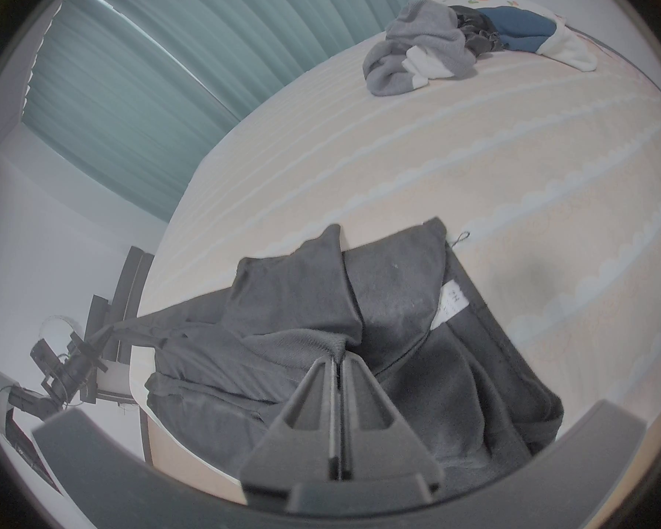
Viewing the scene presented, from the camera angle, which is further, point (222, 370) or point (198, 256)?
point (198, 256)

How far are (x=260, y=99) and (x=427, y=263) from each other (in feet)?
5.21

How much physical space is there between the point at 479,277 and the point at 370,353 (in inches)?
3.57

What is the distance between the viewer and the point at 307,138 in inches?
12.14

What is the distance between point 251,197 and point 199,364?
11.12 inches

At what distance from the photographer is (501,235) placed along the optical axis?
4.28 inches

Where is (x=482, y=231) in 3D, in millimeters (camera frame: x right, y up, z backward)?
(114, 24, -118)

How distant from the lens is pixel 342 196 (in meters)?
0.20

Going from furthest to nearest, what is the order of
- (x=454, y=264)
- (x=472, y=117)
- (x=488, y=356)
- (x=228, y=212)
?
(x=228, y=212)
(x=472, y=117)
(x=454, y=264)
(x=488, y=356)

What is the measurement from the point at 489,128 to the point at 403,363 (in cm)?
23.9

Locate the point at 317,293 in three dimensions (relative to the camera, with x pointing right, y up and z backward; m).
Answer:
(-0.010, -0.023, -0.155)

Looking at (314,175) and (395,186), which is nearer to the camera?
(395,186)

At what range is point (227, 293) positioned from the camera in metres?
0.23

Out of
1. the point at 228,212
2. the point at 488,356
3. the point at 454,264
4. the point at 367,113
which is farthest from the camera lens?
the point at 228,212

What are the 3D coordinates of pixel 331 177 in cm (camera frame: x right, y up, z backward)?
(0.2, 10.9, -22.6)

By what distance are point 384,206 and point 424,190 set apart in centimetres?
4.0

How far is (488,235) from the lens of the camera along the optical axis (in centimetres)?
11.4

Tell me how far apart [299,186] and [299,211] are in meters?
0.05

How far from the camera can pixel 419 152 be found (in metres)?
0.17

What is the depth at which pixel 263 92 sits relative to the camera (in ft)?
3.27

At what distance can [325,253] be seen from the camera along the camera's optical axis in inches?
6.48

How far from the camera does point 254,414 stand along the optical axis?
0.464 feet

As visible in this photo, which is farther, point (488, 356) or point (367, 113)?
point (367, 113)
